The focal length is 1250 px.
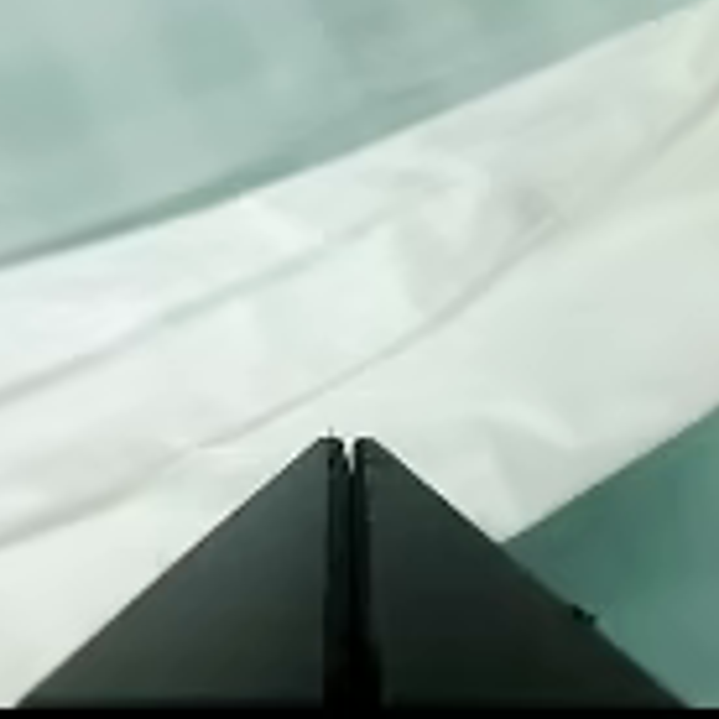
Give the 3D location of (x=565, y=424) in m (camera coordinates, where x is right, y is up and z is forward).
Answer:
(0.084, -0.027, 0.516)

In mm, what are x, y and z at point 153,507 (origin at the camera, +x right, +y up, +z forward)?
(-70, -51, 432)

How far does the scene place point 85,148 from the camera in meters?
0.466

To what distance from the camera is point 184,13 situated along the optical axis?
502 millimetres

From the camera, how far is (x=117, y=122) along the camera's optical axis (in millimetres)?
475

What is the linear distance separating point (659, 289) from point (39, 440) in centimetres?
28.2

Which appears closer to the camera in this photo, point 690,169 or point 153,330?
point 153,330

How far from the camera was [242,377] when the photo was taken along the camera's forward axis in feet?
1.516

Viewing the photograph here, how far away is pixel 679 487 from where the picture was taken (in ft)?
1.739

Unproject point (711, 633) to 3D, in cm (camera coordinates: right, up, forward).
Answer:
(14.2, -11.1, 51.3)

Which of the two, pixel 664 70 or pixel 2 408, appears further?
pixel 664 70

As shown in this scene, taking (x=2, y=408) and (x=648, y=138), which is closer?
(x=2, y=408)

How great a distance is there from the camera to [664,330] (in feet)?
1.816

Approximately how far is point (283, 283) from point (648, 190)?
0.649ft

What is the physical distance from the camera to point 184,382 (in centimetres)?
45.2

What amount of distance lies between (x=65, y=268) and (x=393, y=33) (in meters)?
0.193

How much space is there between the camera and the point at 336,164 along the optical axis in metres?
0.512

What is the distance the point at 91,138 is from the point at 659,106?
0.934ft

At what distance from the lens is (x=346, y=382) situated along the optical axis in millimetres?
480

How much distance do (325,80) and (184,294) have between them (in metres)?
0.122

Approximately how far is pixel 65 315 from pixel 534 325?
0.196 m
